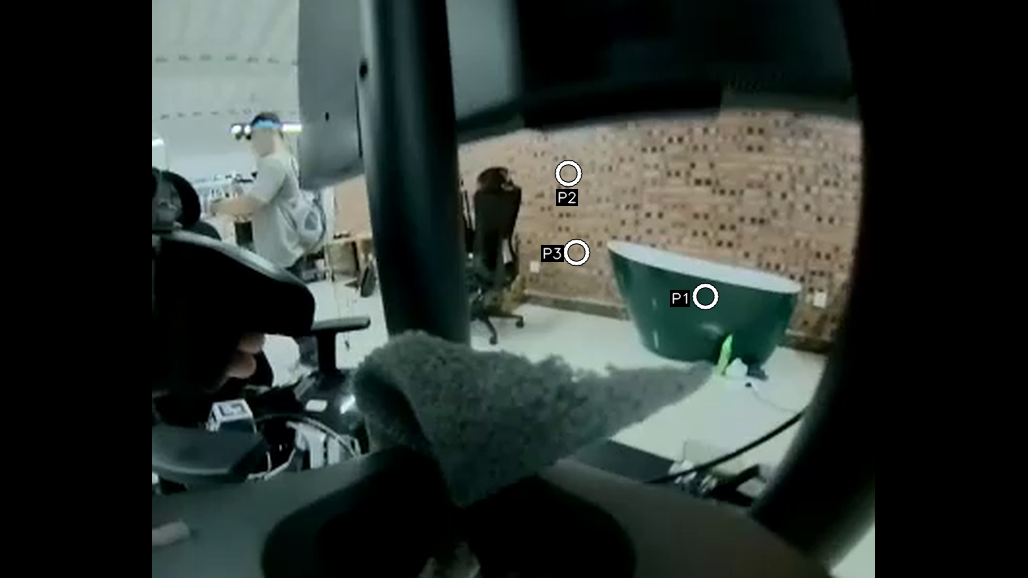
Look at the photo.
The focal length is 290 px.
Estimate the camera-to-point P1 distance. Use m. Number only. 1.62
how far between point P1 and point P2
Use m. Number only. 1.51
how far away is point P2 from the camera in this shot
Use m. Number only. 2.49
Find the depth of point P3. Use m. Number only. 2.68
